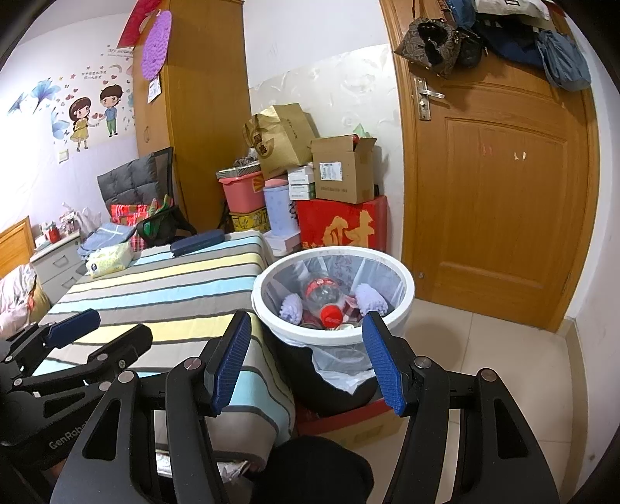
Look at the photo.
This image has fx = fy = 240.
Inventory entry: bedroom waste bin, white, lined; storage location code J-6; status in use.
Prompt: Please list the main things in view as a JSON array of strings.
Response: ["bed with striped cover", "white bin with a plastic liner", "plastic bottle", "cardboard box", "red box", "wooden door", "wooden wardrobe", "hanging bags", "wall stickers", "black and blue gripper fingers"]

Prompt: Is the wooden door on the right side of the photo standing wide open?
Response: No, it is not.

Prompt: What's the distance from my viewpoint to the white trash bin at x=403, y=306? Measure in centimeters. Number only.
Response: 27.3

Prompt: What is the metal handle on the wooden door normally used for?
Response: Opening and closing the door.

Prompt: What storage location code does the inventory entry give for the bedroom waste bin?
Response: The storage location code given for the bin is J-6.

